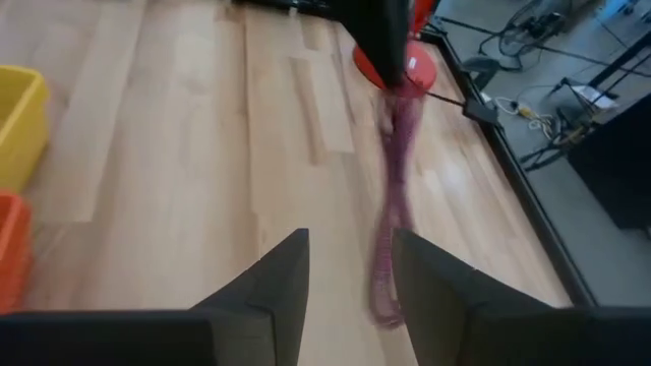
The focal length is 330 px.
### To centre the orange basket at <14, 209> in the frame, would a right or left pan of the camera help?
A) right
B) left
B

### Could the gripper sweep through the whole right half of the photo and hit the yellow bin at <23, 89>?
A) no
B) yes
A

